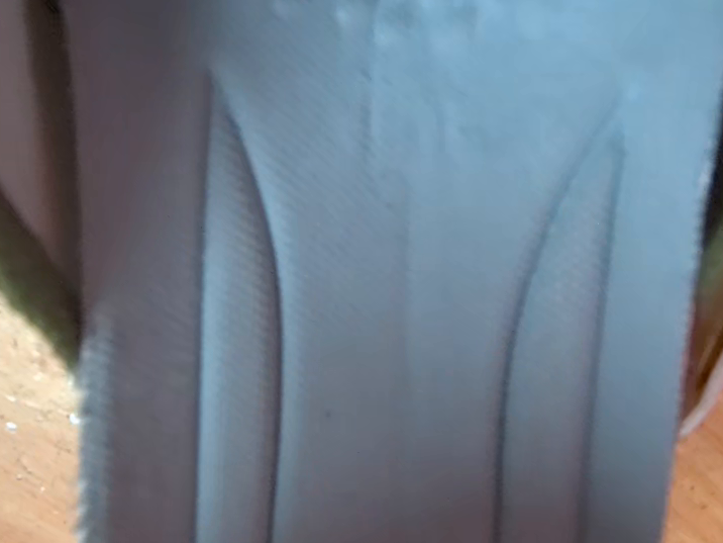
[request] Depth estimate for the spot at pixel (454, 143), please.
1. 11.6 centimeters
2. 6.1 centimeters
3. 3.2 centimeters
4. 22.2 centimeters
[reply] 2
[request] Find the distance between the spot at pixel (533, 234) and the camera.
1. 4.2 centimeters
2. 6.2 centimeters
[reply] 2
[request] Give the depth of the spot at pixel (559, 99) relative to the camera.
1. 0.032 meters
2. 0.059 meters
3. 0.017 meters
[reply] 2
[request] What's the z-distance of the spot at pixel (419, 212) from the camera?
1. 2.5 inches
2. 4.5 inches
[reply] 1
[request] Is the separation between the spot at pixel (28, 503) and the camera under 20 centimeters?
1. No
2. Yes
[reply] 2
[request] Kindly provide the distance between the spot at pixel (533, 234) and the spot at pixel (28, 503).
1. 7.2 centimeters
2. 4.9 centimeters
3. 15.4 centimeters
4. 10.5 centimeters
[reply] 3
